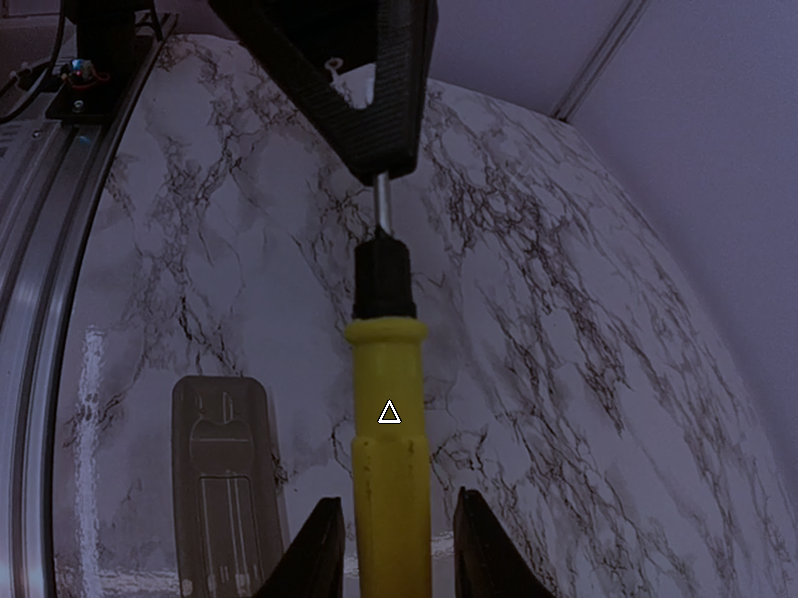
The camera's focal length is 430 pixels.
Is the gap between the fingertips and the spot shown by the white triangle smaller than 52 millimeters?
Yes
